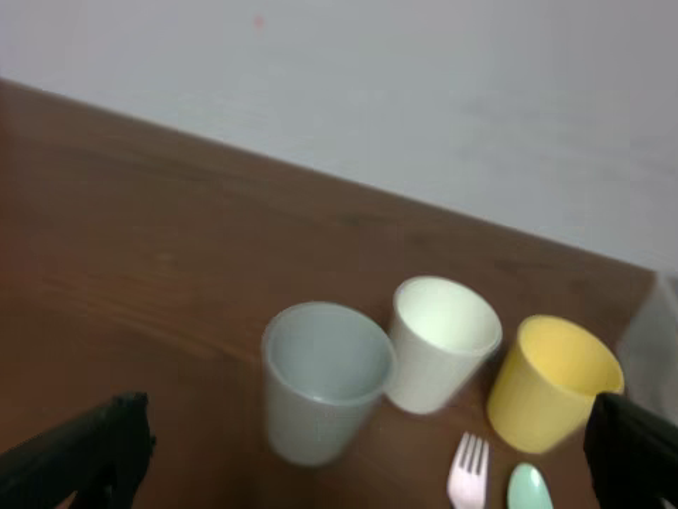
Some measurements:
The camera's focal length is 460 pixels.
Quick one: lateral offset from the jaws to the cup seen at <325, 345>, in centimetres? Answer: Left: 2.5 cm
how far ahead of the gripper tips is the cup seen at <325, 345> along its axis
Give it in centimetres. Answer: 18.5 cm
